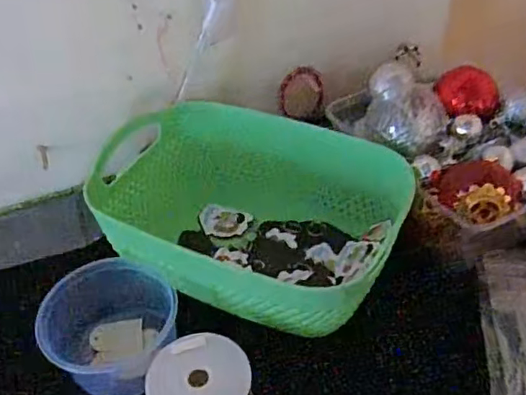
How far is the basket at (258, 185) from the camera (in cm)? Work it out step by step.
Opposite edges: (97, 159), (388, 257)
Actual span ≈ 25.9 cm
Span in the image = √((388 − 97)² + (257 − 159)²) = 307 px
Focal length ≈ 550 px
Depth = focal length × actual span / span in the image = 550 × 25.9 / 307 = 46.4 cm
